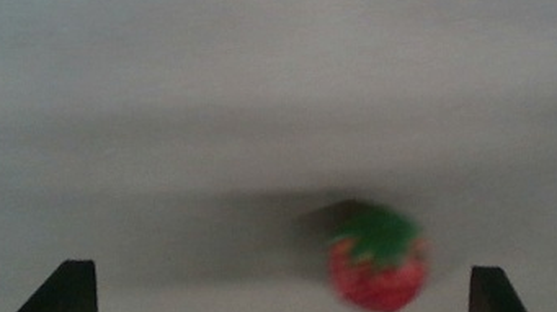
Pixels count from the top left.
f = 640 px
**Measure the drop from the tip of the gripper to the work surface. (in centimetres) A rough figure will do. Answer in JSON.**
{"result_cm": 5}

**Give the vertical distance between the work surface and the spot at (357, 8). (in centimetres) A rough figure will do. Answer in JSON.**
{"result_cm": 0}

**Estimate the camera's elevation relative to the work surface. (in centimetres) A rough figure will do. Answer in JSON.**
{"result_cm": 20}

